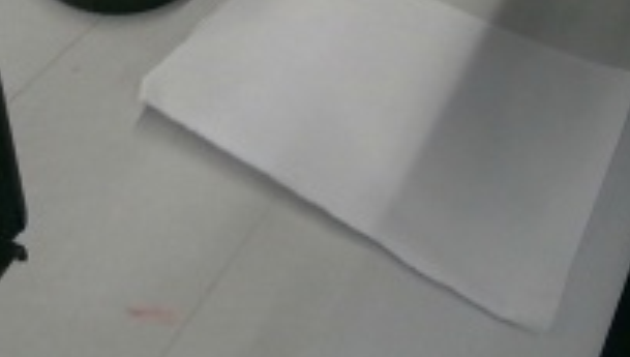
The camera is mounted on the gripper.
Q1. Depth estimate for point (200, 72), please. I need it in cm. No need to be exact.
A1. The camera is 23 centimeters from point (200, 72).

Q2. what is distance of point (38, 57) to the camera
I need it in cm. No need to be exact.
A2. 23 centimeters or so.

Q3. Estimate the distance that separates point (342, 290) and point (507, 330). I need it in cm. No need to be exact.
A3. Looks like 5 centimeters.

